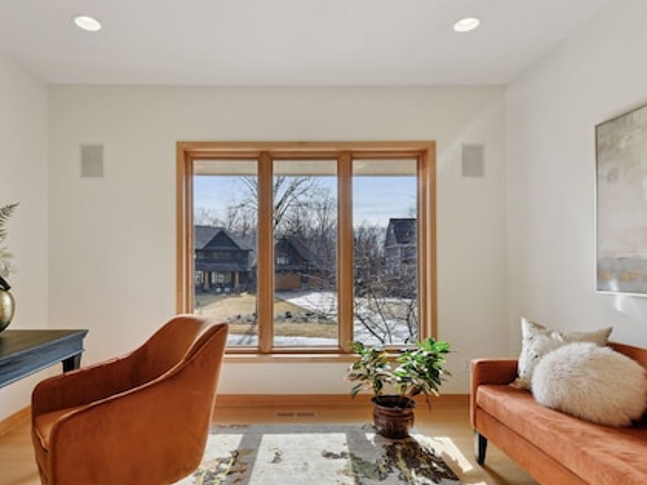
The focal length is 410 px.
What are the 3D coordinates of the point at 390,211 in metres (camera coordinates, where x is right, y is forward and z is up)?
(0.54, 3.63, 0.25)

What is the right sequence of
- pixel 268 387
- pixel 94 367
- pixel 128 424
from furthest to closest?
pixel 268 387, pixel 94 367, pixel 128 424

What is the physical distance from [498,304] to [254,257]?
2038 millimetres

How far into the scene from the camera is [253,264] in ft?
11.4

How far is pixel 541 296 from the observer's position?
3.16m

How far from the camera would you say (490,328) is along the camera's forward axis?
11.5 ft

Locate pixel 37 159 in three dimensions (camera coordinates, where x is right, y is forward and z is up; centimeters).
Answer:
(-224, 301, 65)

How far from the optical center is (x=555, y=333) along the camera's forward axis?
7.89 ft

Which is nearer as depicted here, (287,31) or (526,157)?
(287,31)

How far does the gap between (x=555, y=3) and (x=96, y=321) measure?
3.73 meters

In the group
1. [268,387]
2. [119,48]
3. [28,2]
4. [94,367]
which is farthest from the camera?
[268,387]

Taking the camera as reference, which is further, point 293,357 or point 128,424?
point 293,357

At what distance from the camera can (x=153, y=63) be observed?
116 inches

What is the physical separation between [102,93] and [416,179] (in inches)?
106

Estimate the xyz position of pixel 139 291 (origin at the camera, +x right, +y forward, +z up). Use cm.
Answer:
(-151, 316, -40)

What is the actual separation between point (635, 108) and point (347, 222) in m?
1.89

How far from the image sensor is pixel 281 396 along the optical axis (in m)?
3.23

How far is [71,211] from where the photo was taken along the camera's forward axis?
124 inches

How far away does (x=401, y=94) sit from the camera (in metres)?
3.54

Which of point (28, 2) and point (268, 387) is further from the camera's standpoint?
point (268, 387)

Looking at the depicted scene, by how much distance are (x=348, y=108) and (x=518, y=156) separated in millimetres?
1373

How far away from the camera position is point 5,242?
2.62 metres

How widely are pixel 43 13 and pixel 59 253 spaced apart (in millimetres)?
1705
